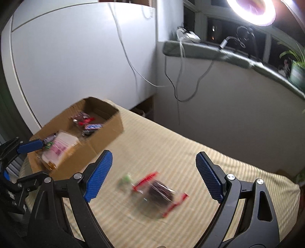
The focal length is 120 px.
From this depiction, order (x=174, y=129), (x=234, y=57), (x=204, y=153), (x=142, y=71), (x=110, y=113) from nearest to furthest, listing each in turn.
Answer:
1. (x=204, y=153)
2. (x=110, y=113)
3. (x=234, y=57)
4. (x=142, y=71)
5. (x=174, y=129)

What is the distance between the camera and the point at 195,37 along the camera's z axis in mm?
473

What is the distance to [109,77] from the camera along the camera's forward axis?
0.429m

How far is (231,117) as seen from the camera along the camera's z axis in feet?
1.556

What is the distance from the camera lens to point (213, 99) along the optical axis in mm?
500

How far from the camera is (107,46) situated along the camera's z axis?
1.150ft

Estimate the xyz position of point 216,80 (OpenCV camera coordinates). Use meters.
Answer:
(0.276, -0.175, 0.443)

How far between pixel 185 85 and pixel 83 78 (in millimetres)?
462

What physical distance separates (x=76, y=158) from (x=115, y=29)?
0.446m

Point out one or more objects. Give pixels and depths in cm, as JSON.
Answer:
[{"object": "white cabinet", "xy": [76, 57], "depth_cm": 28.1}, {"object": "striped table", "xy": [171, 144], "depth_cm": 26.7}, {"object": "cardboard box", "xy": [106, 131], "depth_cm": 24.5}, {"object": "small green candy", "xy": [124, 179], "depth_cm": 20.5}]

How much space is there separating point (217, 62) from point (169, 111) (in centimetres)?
41.7

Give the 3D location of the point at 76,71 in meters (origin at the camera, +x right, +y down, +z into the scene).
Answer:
(-0.254, -0.163, 0.307)

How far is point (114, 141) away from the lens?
278 millimetres

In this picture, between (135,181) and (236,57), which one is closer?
(135,181)

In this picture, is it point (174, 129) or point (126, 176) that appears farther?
point (174, 129)

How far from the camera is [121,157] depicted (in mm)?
245

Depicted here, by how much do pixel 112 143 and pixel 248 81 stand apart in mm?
537

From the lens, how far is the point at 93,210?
147mm
